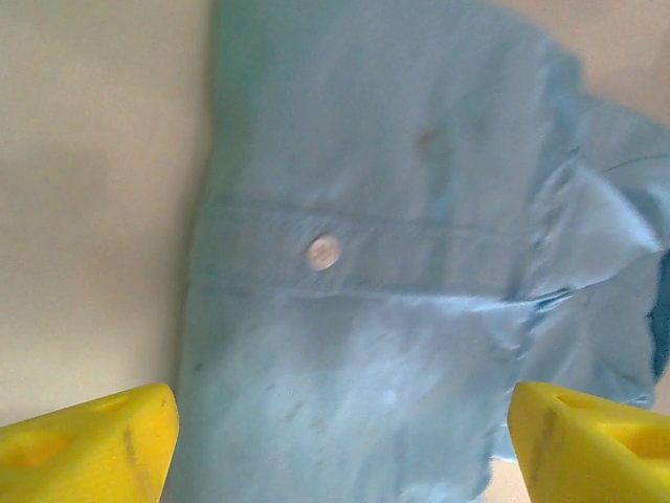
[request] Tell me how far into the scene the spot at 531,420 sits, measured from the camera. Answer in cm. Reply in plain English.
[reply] Measured from the camera, the spot at 531,420 is 8.4 centimetres away.
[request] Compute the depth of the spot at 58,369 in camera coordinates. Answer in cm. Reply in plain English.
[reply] The camera is separated from the spot at 58,369 by 14.2 centimetres.
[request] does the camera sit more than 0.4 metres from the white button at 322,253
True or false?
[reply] false
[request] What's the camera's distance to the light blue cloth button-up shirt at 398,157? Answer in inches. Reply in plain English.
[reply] In camera coordinates, the light blue cloth button-up shirt at 398,157 has a depth of 6.5 inches.
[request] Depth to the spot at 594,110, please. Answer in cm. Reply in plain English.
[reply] From where the picture was taken, the spot at 594,110 is about 30.7 centimetres away.
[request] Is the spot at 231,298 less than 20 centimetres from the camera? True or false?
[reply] true
